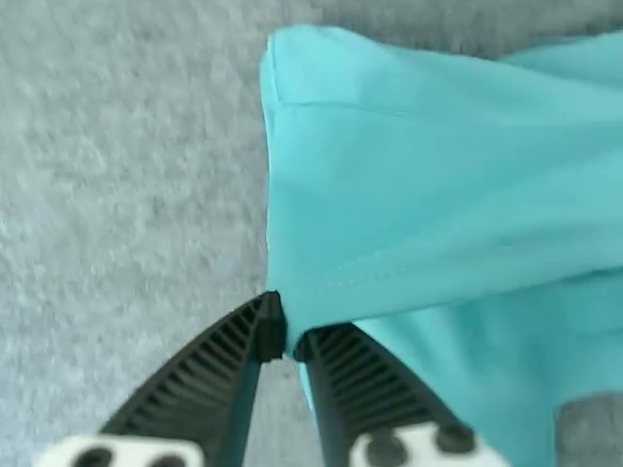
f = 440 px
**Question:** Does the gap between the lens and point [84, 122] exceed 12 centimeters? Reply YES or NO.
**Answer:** YES

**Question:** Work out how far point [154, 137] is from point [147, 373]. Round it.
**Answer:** ~14 centimeters

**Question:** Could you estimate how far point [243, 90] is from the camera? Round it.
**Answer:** ~24 centimeters

